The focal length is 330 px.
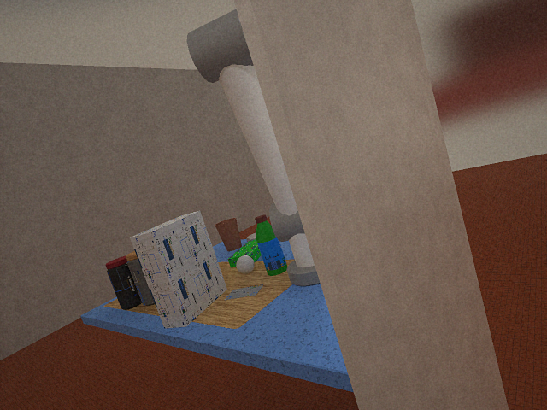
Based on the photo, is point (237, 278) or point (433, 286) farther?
point (237, 278)

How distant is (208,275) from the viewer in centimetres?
79.6

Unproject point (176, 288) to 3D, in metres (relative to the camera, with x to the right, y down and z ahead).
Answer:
(-0.205, 0.176, 0.699)

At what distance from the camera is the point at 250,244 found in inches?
44.03

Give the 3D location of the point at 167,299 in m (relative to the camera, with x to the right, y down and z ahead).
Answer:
(-0.224, 0.200, 0.701)

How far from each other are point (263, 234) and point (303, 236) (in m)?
0.15

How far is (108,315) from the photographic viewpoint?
94.3cm

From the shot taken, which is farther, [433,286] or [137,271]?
[137,271]

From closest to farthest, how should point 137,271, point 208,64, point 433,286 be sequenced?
point 208,64, point 433,286, point 137,271

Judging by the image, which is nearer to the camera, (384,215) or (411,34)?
(384,215)

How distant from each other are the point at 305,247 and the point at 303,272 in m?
0.06

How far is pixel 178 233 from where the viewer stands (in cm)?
73.8

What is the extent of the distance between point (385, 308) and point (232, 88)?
0.44 m

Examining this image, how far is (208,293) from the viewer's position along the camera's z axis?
0.79m

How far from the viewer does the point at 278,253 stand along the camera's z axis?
2.755 ft

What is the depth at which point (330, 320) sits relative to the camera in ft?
1.80

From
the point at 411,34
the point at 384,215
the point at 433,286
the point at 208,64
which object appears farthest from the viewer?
the point at 411,34

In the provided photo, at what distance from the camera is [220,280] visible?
32.88 inches

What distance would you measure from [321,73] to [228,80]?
0.731ft

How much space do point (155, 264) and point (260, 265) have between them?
35.0 centimetres

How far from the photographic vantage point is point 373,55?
56.0 centimetres

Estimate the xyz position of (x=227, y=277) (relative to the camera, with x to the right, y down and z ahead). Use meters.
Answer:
(-0.132, 0.208, 0.951)

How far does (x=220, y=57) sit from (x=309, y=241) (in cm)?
36.5
